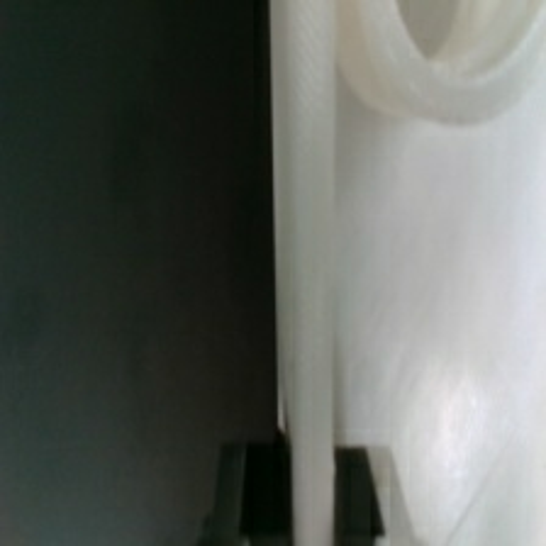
estimated 3D distance, point [8, 52] to point [3, 137]	1.3 centimetres
camera depth of point [8, 52]	10.2 centimetres
point [3, 137] range from camera	10.5 centimetres
